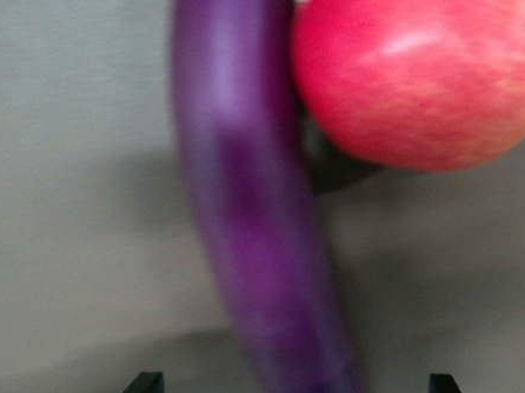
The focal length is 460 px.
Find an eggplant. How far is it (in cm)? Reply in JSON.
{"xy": [237, 118], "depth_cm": 12.8}
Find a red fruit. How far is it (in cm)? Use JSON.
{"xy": [433, 37], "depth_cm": 10.8}
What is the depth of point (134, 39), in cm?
15.3
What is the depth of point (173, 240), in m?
0.170
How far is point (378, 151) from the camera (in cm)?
12.9
